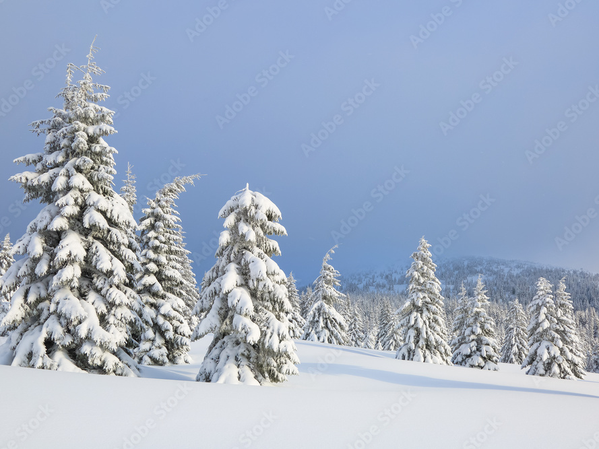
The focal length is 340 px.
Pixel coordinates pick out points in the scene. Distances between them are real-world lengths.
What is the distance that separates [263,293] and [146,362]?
813cm

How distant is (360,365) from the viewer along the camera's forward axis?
21.0 metres

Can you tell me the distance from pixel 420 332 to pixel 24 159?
27.8 meters

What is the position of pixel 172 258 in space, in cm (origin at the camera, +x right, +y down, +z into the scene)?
(-700, 189, 1847)

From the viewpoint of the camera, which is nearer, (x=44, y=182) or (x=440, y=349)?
(x=44, y=182)

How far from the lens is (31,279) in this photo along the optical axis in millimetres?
11778

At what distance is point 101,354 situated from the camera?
1147 cm

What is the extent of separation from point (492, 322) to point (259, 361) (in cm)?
2795

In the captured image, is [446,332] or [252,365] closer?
[252,365]

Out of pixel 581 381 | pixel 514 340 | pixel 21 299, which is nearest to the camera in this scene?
pixel 21 299

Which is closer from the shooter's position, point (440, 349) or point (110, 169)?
point (110, 169)

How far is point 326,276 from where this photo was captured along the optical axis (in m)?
36.4

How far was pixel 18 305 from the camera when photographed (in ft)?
36.3

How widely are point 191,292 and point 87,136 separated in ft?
74.9

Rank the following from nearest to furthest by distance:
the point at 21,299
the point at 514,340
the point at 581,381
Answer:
1. the point at 21,299
2. the point at 581,381
3. the point at 514,340

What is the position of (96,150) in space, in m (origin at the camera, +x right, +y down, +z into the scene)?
(-7.68, -2.79, 12.65)

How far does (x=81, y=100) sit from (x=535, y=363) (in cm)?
3653

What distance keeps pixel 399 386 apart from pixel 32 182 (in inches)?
690

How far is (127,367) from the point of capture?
12217 mm

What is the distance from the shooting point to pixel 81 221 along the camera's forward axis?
12545mm

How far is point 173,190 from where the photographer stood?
19515mm

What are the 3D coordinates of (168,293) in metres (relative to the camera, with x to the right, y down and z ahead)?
(-6.99, 3.69, 17.88)

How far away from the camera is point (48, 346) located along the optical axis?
1148 centimetres
